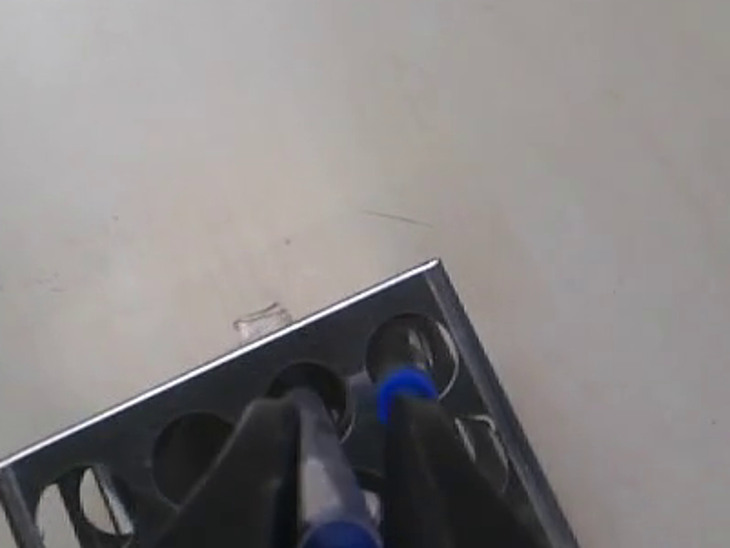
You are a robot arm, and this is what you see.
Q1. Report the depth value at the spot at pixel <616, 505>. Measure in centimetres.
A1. 28.7 centimetres

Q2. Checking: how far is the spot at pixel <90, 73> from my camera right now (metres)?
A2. 0.294 metres

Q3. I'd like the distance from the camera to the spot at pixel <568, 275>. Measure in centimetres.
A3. 29.4 centimetres

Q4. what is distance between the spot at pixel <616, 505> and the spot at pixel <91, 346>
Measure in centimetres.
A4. 17.1 centimetres

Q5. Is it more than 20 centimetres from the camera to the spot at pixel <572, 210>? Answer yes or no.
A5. yes

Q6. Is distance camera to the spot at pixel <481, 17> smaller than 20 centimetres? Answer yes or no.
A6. no

